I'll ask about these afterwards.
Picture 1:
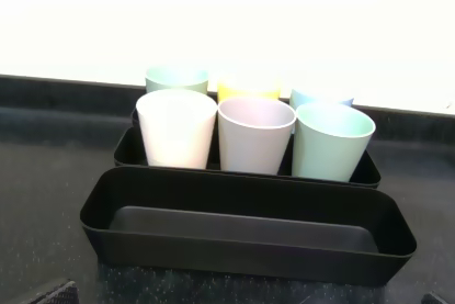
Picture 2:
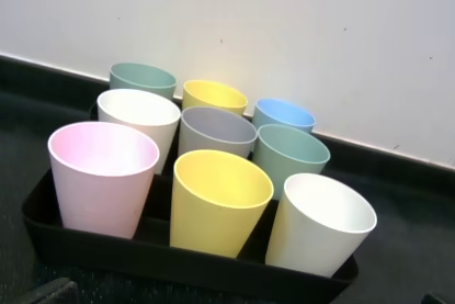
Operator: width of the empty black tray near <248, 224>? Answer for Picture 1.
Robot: About 9.6cm.
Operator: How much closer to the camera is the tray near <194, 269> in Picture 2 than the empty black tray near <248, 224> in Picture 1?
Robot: 7.1cm.
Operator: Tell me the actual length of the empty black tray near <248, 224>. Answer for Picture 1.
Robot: About 28.5cm.
